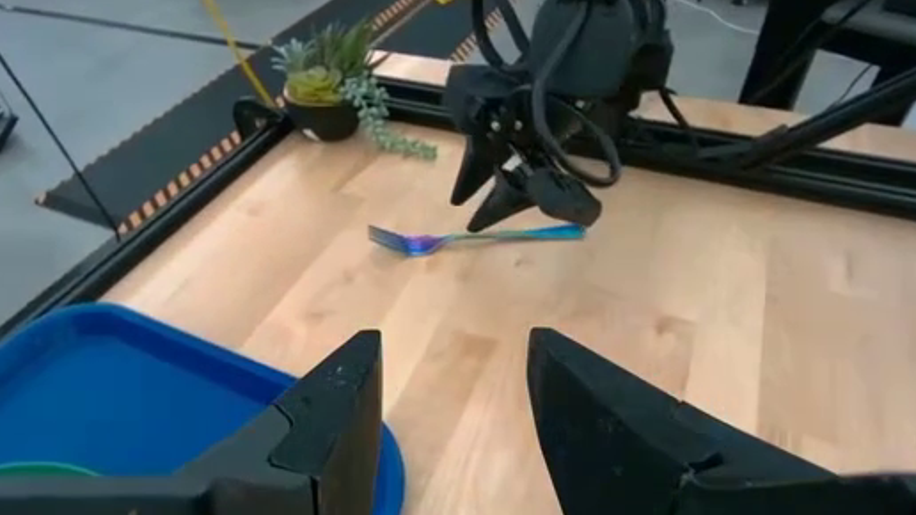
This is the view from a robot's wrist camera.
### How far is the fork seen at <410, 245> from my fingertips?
0.44 metres.

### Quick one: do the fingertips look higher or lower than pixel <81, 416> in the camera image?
Higher.

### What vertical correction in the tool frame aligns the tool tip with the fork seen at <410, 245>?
0.12 metres down.

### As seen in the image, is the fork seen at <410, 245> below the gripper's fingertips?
No.

